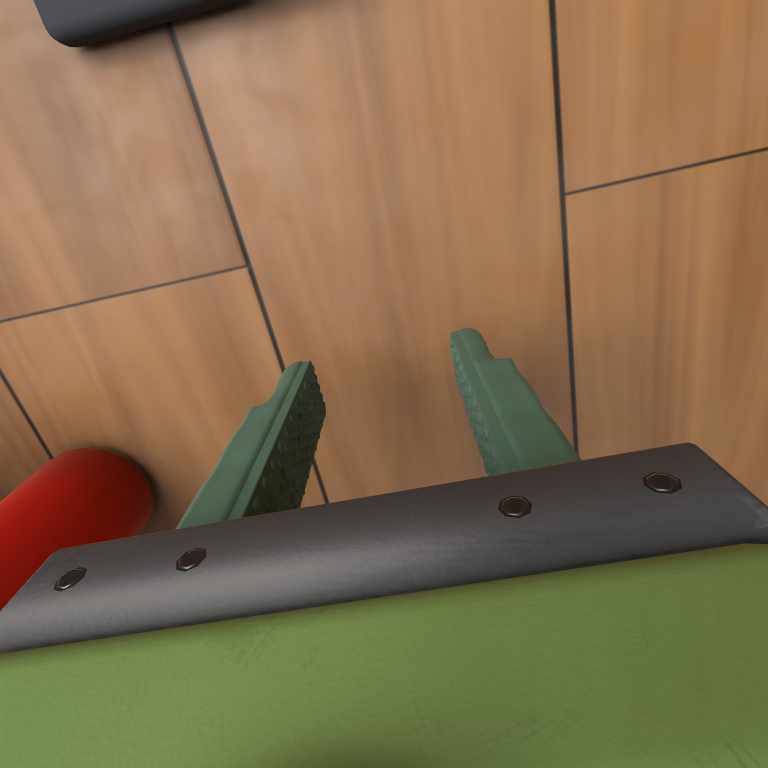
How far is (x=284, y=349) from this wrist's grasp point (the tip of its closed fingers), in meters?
0.063

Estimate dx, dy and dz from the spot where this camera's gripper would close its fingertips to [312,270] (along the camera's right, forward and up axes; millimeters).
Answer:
(-33, 22, 47)

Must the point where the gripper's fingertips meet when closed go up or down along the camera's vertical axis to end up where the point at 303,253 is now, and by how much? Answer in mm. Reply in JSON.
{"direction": "up", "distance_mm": 54}

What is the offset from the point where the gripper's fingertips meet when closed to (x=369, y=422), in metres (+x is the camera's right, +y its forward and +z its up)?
(-0.008, 0.054, -0.025)

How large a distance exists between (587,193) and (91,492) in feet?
0.860

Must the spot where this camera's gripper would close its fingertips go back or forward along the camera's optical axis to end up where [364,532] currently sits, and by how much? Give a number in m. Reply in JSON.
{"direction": "back", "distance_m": 0.117}

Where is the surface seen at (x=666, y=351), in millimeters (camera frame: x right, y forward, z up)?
(137, 222, 16)

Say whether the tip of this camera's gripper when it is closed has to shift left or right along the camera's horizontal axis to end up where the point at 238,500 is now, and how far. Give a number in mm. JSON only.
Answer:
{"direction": "left", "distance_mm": 34}

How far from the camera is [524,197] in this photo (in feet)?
0.638

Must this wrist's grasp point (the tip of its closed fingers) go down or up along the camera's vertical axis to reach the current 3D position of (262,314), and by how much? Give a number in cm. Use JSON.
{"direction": "up", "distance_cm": 2.8}

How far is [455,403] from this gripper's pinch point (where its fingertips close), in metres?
0.062

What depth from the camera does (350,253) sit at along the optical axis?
0.672ft

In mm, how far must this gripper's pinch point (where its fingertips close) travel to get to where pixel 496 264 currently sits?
73

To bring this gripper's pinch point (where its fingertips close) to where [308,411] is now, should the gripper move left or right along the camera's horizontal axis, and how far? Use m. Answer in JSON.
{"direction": "left", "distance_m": 0.028}

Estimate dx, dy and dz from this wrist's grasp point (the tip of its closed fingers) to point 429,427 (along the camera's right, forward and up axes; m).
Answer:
(0.023, 0.055, -0.027)

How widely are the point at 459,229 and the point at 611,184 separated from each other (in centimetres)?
6.5

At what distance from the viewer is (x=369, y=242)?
20.3 centimetres

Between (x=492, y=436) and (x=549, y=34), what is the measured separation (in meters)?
0.162

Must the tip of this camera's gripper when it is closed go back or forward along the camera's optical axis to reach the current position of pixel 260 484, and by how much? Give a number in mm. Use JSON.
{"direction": "back", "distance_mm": 75}

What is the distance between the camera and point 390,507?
7.3 centimetres
